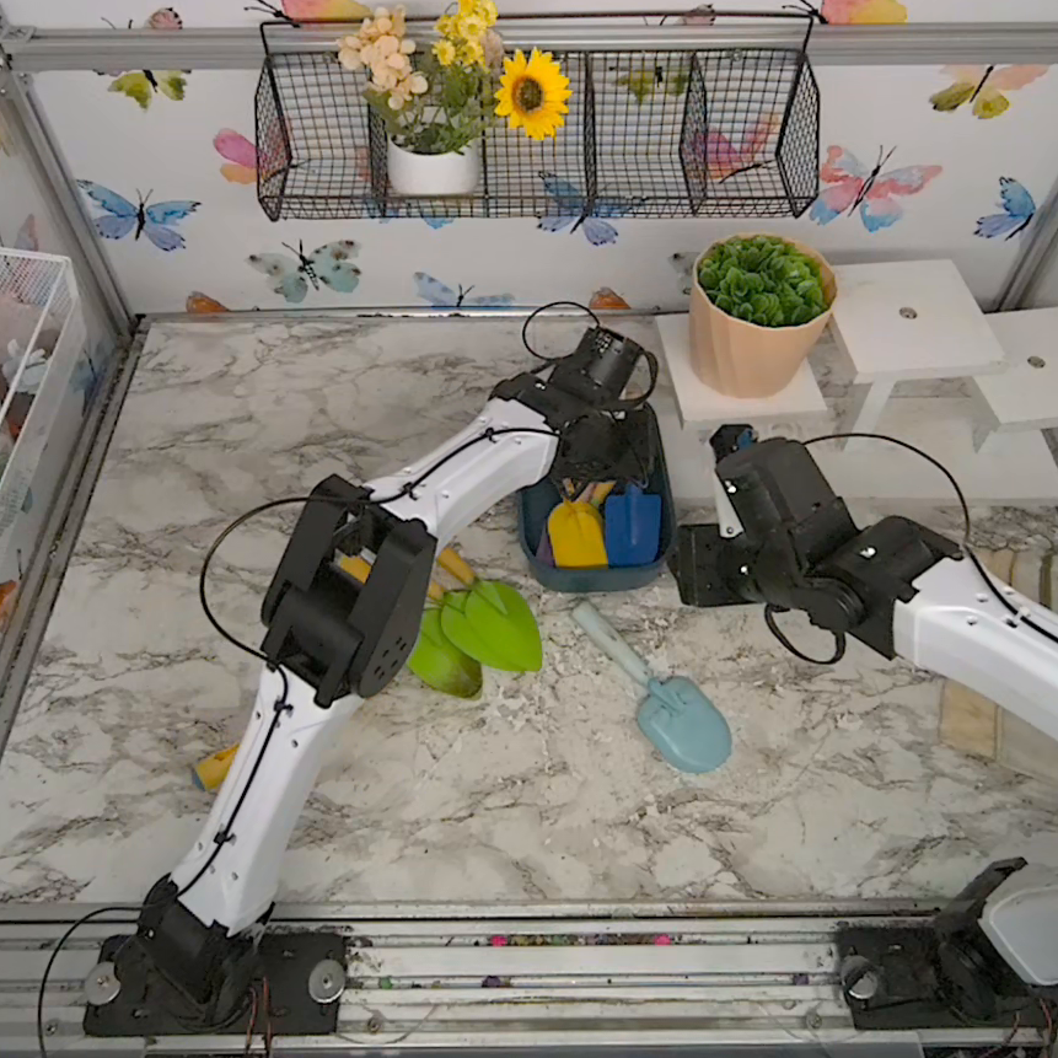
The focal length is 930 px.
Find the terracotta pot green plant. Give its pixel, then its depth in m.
(762, 302), 0.852 m
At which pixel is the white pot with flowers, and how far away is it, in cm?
(450, 80), 88.3 cm
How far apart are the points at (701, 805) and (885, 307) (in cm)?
51.0
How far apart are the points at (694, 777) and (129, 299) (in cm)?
91.9
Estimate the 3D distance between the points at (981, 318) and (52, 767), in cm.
99.4
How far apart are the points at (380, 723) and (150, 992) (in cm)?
27.6
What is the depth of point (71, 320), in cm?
79.2
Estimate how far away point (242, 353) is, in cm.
120.0
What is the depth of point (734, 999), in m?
0.747
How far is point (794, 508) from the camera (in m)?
0.637
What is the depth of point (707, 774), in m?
0.862
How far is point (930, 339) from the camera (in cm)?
90.1
